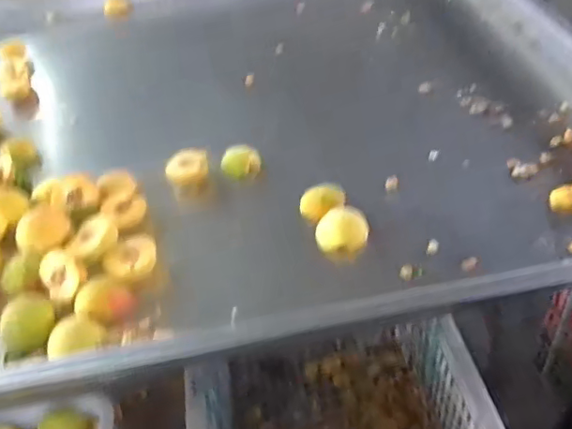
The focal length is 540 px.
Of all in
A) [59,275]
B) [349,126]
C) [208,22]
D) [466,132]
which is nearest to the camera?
[59,275]

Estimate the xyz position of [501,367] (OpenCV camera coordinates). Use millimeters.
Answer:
(307, 219, 776)

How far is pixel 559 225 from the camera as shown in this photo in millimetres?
645

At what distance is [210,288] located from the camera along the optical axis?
0.724 meters

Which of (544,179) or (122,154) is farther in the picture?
(122,154)

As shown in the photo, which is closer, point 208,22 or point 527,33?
point 527,33

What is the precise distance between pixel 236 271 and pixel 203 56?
786 mm

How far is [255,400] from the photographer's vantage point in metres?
0.922

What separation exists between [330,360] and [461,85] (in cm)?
52.7

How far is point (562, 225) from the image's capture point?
64.4cm

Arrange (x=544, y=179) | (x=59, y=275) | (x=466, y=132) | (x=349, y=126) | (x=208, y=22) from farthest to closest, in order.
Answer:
(x=208, y=22)
(x=349, y=126)
(x=466, y=132)
(x=544, y=179)
(x=59, y=275)

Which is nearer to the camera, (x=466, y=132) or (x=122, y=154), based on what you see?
(x=466, y=132)

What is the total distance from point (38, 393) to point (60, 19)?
3.075 ft

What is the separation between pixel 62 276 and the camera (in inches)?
24.93

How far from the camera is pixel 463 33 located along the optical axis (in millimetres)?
1006

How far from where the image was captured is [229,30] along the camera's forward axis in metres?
1.349

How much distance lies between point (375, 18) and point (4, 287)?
31.86 inches

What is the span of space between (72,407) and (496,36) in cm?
91.3

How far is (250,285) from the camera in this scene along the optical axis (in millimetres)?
737

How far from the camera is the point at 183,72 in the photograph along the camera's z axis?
4.437ft

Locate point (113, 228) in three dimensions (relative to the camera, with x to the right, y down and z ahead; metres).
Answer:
(-0.212, 0.017, 0.670)

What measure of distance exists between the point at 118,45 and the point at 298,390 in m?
0.916

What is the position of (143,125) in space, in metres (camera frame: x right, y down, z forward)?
(-0.370, -0.232, 1.405)
